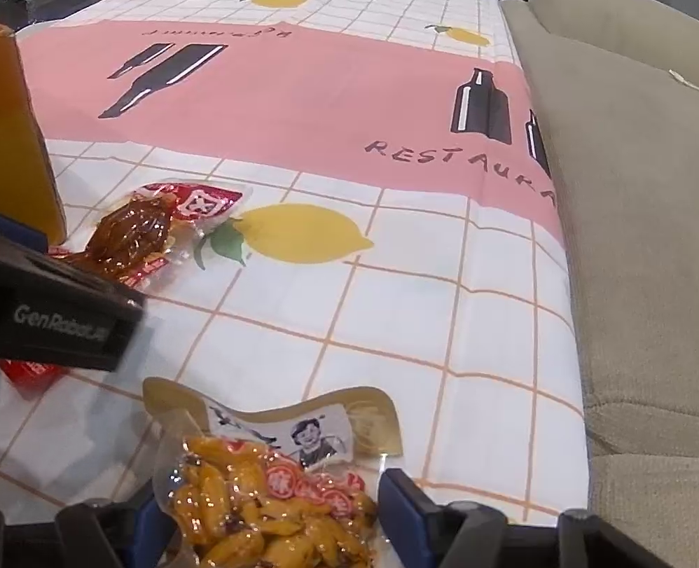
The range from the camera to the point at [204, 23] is 53.0 cm.
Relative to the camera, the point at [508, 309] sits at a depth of 22.6 cm.
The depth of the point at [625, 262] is 28.6 cm.
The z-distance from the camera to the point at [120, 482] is 15.1 cm.
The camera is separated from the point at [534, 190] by 30.6 cm.
